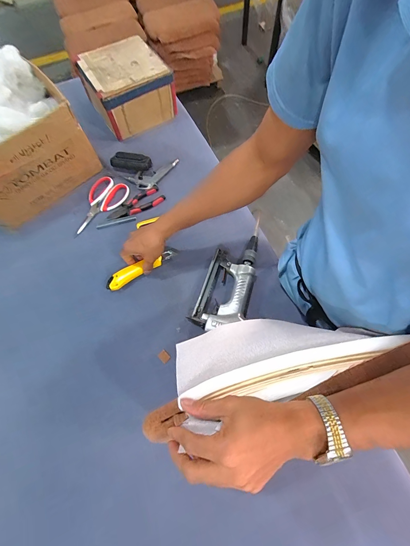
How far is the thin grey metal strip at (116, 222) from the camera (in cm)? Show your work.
Edges: (96, 226), (136, 218)
Actual span across the line of sight ~ 10.6 cm
Span in pixels = sqrt((136 - 96)**2 + (226 - 218)**2) = 41 px
Focal length ~ 260 px
Distance from the camera = focal length * actual span / span in pixels = 260 * 10.6 / 41 = 67.2 cm
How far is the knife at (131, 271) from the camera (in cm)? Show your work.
Edges: (106, 287), (161, 255)
Actual span across the line of sight ~ 14.5 cm
Span in pixels = sqrt((161 - 106)**2 + (287 - 255)**2) = 64 px
Distance from the camera = focal length * actual span / span in pixels = 260 * 14.5 / 64 = 58.9 cm
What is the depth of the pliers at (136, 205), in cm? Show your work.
Edges: (108, 216), (158, 190)
Actual span across the line of sight ~ 14.6 cm
Span in pixels = sqrt((158 - 108)**2 + (216 - 190)**2) = 56 px
Distance from the camera = focal length * actual span / span in pixels = 260 * 14.6 / 56 = 67.8 cm
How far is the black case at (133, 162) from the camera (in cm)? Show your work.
Edges: (110, 159), (152, 166)
Actual span across the line of sight ~ 11.7 cm
Span in pixels = sqrt((152 - 110)**2 + (166 - 159)**2) = 43 px
Distance from the camera = focal length * actual span / span in pixels = 260 * 11.7 / 43 = 70.7 cm
